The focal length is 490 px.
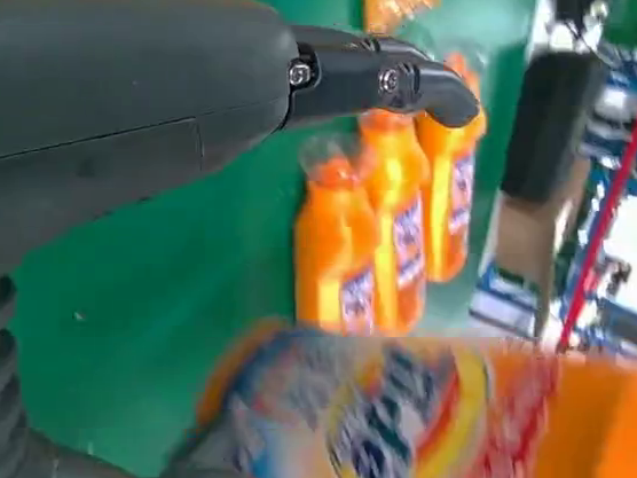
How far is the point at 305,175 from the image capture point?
0.405m

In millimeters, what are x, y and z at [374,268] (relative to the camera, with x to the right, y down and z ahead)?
(52, 27, 453)

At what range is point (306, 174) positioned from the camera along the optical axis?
40.3 cm

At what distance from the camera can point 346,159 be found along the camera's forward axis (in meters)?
0.397

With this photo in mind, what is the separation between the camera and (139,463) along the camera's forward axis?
0.389 metres

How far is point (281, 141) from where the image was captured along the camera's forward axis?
0.374 metres

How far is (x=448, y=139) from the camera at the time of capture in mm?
481

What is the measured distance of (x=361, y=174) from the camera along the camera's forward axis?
0.403m

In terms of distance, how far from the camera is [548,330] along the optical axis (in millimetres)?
839

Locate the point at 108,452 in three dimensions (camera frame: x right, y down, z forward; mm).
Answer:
(-148, 151, 359)

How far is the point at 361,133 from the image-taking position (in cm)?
41.3
